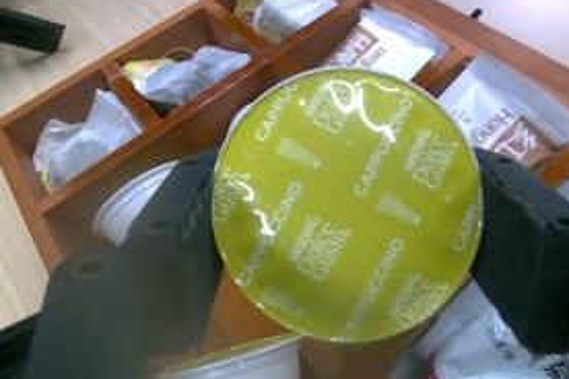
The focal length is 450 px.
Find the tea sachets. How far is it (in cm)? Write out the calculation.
Position in the image: (178, 71)
Opposite edges: (145, 96), (243, 54)
Size in the image = sqrt((243 - 145)^2 + (96 - 54)^2) = 107 px
True size: about 5.3 cm
Depth = focal length * true size / size in the image = 450 * 5.3 / 107 = 22.3 cm
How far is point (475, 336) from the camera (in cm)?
14.3
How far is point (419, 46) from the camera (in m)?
0.213
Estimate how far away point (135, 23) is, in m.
0.334
